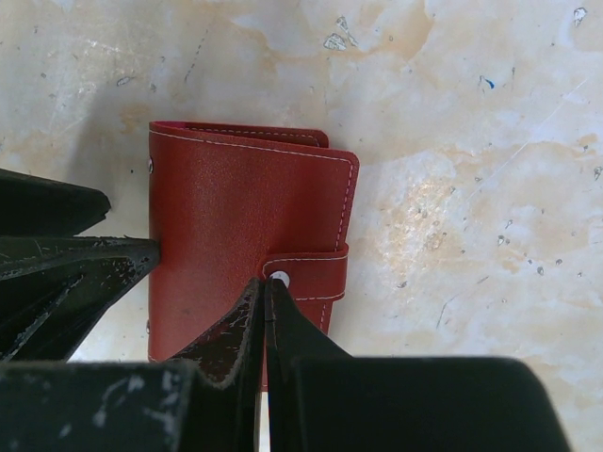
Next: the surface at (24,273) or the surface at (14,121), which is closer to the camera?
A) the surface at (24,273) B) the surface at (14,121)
A) the surface at (24,273)
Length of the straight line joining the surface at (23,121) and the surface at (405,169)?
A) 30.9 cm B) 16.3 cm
B) 16.3 cm
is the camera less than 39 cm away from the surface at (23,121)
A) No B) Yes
B) Yes
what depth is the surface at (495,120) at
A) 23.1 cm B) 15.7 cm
B) 15.7 cm
